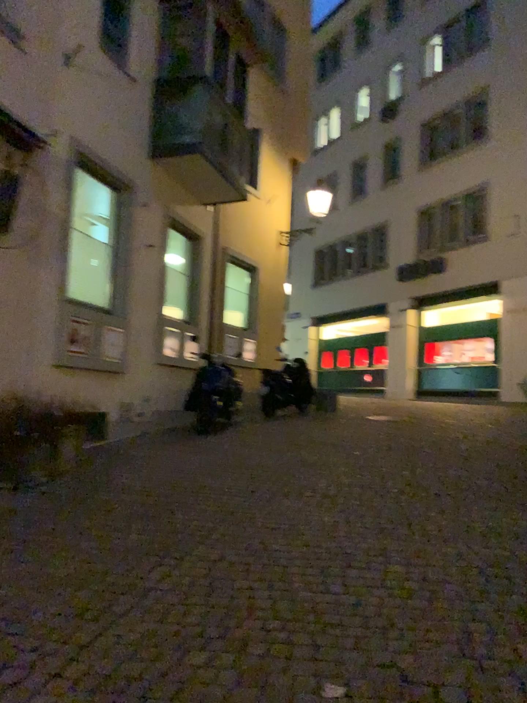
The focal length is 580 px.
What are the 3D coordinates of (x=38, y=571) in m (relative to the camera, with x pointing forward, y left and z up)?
(3.19, 1.22, -1.24)

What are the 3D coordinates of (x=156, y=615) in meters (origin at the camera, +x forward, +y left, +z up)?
(2.74, 0.50, -1.27)

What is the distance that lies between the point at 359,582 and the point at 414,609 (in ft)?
1.28

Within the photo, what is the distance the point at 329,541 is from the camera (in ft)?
12.3

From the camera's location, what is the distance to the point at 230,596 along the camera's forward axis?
294 centimetres

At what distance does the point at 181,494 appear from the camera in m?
4.92

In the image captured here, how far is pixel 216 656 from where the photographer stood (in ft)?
7.72

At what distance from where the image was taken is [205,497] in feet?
15.9

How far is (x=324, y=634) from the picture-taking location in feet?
8.28

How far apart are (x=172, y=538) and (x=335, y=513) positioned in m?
1.25

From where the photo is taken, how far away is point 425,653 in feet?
7.72

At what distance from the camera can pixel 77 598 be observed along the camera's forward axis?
2.89 m

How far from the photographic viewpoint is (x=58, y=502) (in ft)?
14.6

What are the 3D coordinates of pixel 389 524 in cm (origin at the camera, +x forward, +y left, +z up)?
(405, -88, -125)
